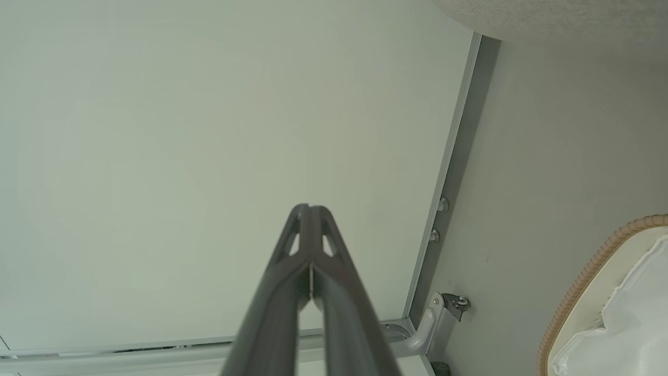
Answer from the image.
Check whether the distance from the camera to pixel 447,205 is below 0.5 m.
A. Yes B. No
B
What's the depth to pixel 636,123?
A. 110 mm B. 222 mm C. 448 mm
C
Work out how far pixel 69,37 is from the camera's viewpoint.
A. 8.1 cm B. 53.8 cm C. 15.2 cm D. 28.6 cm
B
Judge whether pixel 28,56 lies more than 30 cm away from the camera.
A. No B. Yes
B
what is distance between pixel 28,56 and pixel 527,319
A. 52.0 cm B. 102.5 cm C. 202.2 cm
B
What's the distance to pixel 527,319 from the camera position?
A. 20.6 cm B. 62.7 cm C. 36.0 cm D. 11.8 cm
B
